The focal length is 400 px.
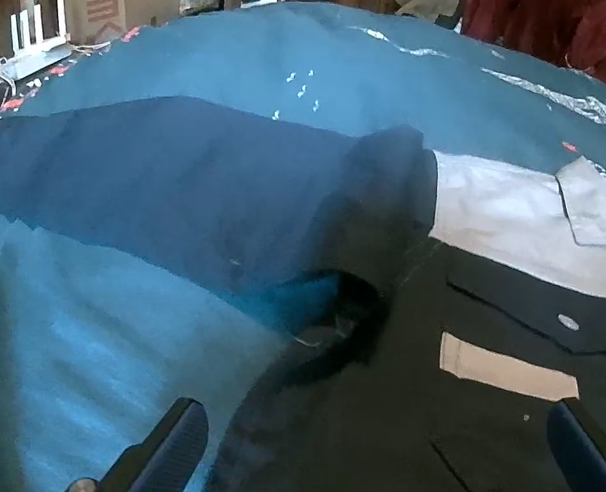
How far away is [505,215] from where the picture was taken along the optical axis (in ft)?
0.928

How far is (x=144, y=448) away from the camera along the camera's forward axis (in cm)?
7.9

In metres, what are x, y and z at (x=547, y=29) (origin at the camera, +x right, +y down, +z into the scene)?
(0.798, -0.807, 1.069)

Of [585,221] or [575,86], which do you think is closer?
[585,221]

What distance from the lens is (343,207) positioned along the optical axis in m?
0.219

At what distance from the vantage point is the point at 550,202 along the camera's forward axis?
0.992 ft

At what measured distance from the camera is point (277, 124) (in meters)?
0.319

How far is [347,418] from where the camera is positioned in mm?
145

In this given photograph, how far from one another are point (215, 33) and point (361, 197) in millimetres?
424

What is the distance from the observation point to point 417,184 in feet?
0.884

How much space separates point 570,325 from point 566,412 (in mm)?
144

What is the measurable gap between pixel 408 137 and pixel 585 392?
229 mm

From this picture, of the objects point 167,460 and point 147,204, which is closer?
point 167,460

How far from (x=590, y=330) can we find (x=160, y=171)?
0.935 ft

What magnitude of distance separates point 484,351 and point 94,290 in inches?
7.55

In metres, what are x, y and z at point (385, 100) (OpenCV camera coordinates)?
(0.083, -0.159, 0.407)

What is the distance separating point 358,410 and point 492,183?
9.88 inches

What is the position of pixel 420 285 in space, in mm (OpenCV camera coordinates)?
(63, 20, 208)

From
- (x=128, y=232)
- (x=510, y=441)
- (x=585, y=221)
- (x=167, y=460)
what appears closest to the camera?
(x=167, y=460)

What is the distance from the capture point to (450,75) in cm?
54.7

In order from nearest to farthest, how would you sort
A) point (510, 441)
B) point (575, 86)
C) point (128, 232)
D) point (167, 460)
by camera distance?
point (167, 460)
point (510, 441)
point (128, 232)
point (575, 86)

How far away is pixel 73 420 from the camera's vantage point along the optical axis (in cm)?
12.7

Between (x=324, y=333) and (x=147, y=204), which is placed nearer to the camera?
(x=324, y=333)
